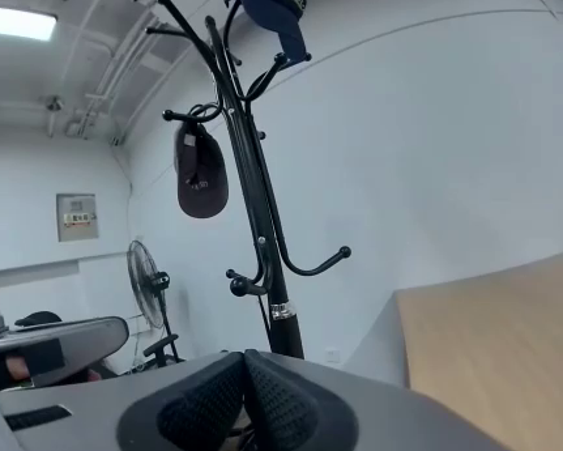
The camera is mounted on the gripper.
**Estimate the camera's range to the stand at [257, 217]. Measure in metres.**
0.339 m

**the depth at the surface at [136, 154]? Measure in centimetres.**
208.9 cm

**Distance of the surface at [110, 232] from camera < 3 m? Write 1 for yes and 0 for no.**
1

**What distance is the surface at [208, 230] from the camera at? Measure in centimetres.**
154.9 cm

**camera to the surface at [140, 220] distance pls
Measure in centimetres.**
202.5 cm

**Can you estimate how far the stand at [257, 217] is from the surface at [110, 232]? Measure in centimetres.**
248.8 cm

